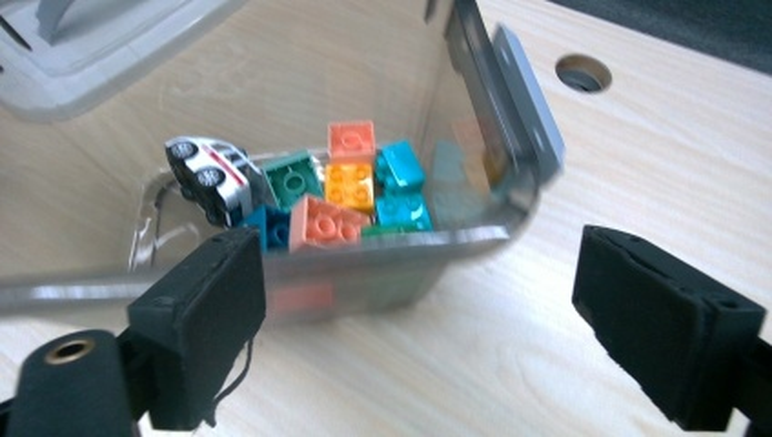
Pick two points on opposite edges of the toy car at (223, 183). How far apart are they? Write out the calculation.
Actual size ≈ 6.3 cm
Edge pixels: (177, 137), (250, 210)
Apparent size = √((250 − 177)² + (210 − 137)²) = 103 px
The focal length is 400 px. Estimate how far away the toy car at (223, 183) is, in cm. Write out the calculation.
Depth = focal length × actual size / apparent size = 400 × 6.3 / 103 = 24.5 cm
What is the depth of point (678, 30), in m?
1.357
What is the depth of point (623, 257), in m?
0.080
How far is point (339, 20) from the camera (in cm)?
37.3
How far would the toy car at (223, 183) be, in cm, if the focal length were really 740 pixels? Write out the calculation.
Depth = focal length × actual size / apparent size = 740 × 6.3 / 103 = 45.3 cm
